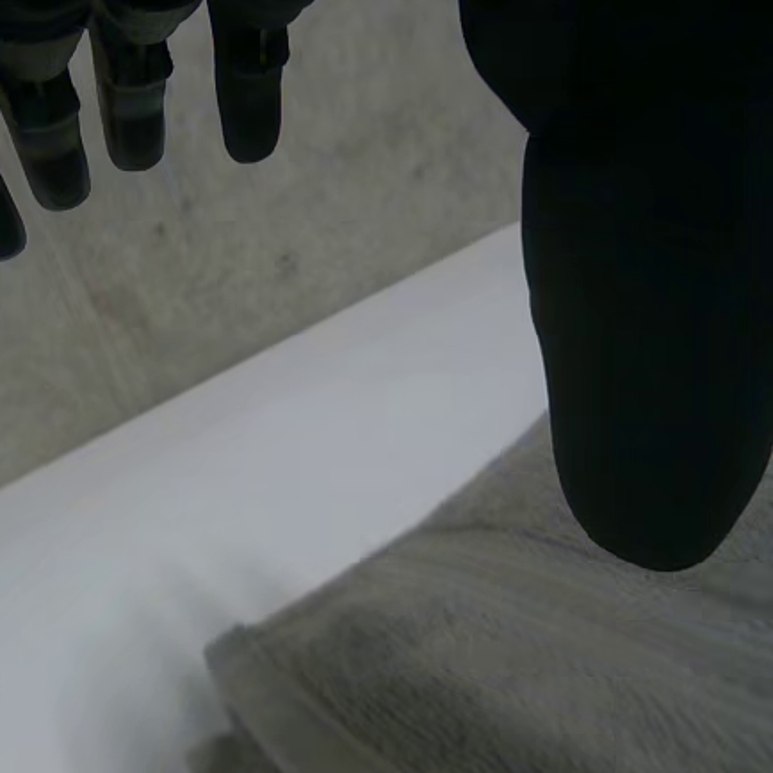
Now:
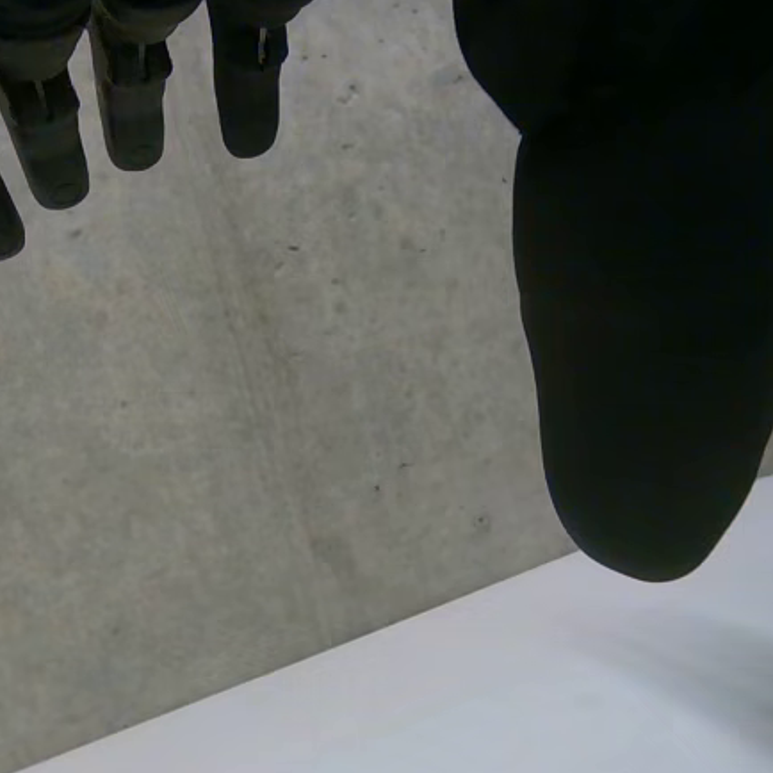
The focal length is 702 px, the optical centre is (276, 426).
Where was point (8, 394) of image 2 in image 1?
out of view
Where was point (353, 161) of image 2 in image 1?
out of view
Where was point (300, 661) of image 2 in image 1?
[103, 435]
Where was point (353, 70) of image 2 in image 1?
out of view
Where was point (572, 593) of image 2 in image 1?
[384, 313]
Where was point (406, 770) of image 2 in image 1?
[201, 482]
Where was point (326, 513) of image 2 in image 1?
[104, 263]
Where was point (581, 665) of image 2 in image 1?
[387, 357]
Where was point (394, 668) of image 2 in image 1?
[199, 412]
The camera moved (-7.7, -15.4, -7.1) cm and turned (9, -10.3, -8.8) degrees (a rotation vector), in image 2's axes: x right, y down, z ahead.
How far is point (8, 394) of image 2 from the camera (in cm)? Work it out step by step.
Same point in image 1: out of view, so can't triangulate
Depth by eye ≈ 66.4 cm
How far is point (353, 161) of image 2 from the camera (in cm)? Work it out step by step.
Same point in image 1: out of view, so can't triangulate
Depth by eye ≈ 74.1 cm
